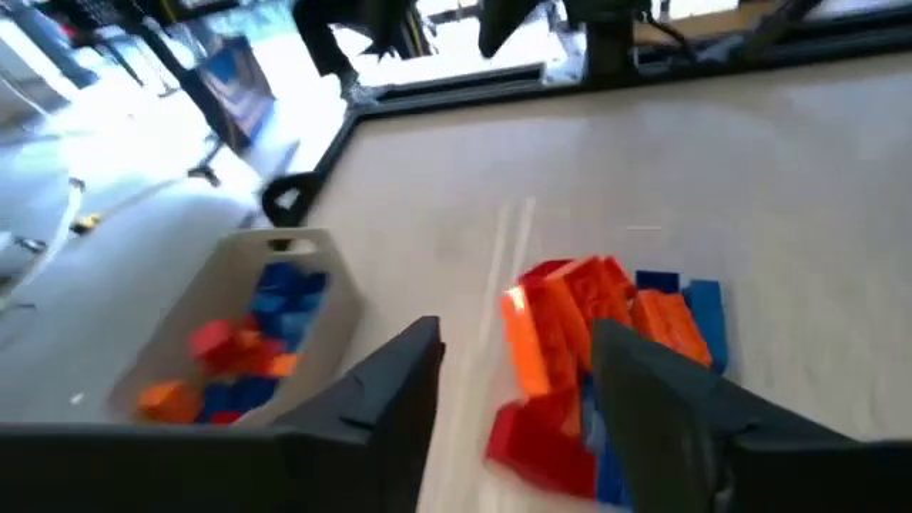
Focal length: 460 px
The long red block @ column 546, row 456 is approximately 0.031 metres in width.
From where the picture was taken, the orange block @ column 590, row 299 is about 0.289 metres away.
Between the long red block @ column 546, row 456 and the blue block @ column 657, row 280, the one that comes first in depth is the long red block.
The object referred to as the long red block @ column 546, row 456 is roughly 0.063 metres long.
